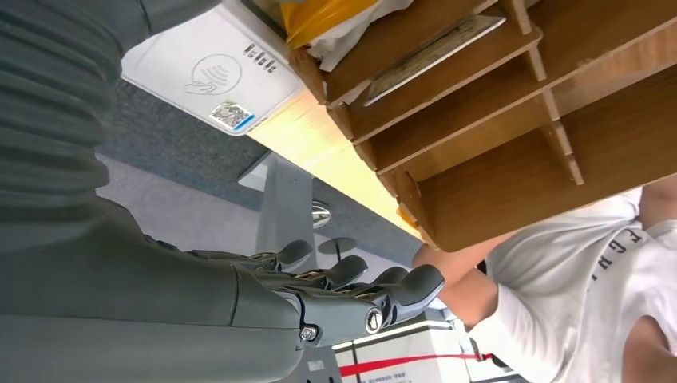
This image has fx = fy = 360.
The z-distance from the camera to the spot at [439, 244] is 24cm.
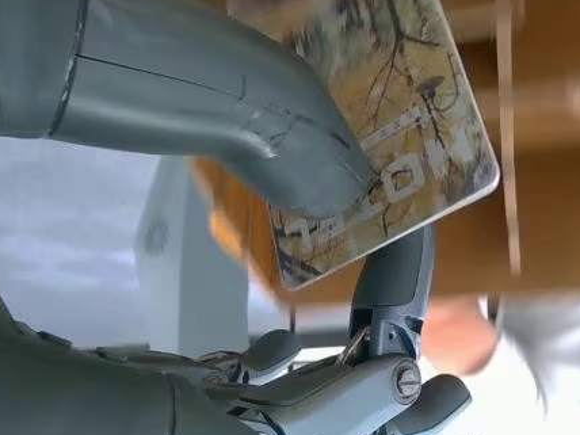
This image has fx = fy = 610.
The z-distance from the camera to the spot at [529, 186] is 23cm.
